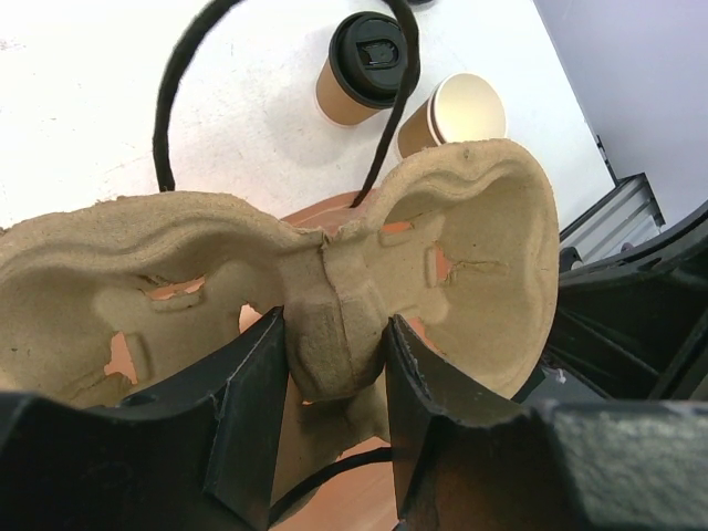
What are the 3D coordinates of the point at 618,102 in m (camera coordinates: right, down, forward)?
(0.406, -0.255, 0.653)

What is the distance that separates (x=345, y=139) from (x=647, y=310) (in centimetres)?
36.0

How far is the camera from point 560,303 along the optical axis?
209 mm

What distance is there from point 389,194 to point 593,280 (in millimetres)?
128

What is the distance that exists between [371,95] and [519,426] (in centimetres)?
38.9

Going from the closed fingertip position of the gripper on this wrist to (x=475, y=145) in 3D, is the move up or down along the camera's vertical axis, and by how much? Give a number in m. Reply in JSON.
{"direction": "up", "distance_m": 0.058}

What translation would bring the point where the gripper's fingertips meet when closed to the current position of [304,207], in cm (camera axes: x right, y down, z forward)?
(-4.4, -8.2, 30.3)

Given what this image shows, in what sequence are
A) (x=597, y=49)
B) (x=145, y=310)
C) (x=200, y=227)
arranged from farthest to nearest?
(x=597, y=49), (x=145, y=310), (x=200, y=227)

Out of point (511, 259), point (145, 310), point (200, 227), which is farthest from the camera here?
point (511, 259)

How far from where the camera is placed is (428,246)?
0.195 m

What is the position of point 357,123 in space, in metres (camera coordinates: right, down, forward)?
(0.007, -0.158, 0.466)

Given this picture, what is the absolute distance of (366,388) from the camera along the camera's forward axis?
14.4 cm

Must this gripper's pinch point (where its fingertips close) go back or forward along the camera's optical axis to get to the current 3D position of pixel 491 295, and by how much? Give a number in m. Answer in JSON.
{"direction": "forward", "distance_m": 0.042}

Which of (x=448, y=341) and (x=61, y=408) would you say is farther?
(x=448, y=341)

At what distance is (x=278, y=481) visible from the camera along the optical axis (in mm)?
139

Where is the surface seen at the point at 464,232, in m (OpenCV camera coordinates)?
(0.049, -0.016, 0.190)

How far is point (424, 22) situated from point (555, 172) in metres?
0.271

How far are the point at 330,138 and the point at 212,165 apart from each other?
129 millimetres

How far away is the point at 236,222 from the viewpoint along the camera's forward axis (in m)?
0.122

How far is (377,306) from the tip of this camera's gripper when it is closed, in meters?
0.021

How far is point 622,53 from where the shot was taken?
0.616 m

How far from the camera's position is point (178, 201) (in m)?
0.117

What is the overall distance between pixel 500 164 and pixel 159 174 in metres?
0.332

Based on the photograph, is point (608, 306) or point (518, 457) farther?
point (608, 306)

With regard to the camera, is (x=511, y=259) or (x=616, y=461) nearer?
(x=616, y=461)

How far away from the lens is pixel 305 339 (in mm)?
129

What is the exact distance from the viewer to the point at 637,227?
26.83 inches
